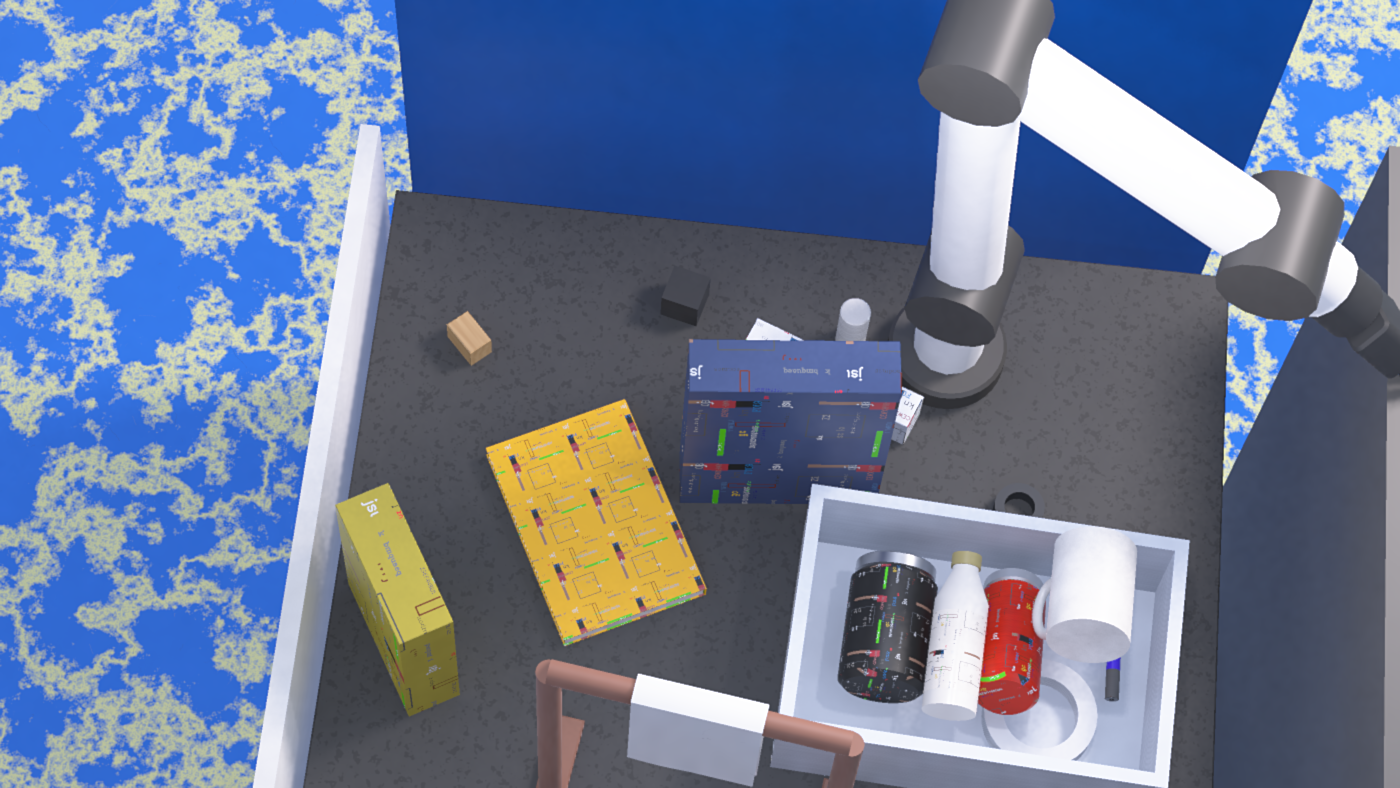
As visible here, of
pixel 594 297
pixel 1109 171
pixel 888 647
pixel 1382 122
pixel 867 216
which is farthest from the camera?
pixel 1382 122

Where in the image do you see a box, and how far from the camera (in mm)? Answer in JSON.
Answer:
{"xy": [786, 418], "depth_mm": 3103}

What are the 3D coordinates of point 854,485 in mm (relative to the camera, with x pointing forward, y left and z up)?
(3258, -158, -94)

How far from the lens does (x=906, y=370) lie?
3333 mm

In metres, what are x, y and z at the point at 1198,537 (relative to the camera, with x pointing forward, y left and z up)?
(3.305, -0.518, -0.149)

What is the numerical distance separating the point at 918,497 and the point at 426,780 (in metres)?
0.59

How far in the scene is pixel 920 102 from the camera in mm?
3411

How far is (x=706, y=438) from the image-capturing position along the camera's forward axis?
3.15m

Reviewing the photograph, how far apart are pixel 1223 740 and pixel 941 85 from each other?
1255 millimetres

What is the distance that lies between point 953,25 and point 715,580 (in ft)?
2.40

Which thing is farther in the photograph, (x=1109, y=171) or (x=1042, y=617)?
(x=1042, y=617)

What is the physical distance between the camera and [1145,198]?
2.86 m

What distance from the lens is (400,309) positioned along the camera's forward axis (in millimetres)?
3378

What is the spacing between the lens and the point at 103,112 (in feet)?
14.32

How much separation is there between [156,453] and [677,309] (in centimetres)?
106.4

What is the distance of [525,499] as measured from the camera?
327.4cm

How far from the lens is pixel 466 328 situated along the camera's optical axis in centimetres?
333.7

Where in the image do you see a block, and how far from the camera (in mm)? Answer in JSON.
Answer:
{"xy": [685, 295], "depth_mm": 3352}

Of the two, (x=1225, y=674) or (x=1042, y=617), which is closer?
(x=1042, y=617)
